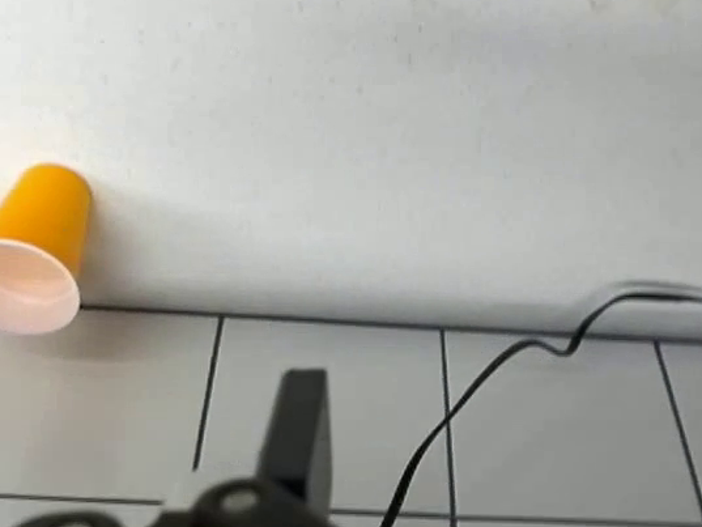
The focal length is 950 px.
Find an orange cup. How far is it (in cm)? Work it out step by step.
Position in the image: (11, 273)
Endpoints: (8, 331), (25, 172)
Size in the image = √((25 - 8)² + (331 - 172)²) = 160 px
True size ≈ 12.2 cm
Distance = focal length · true size / size in the image = 950 · 12.2 / 160 = 72.4 cm
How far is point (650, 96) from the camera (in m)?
0.719
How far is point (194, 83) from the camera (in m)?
0.708
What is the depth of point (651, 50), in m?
0.695
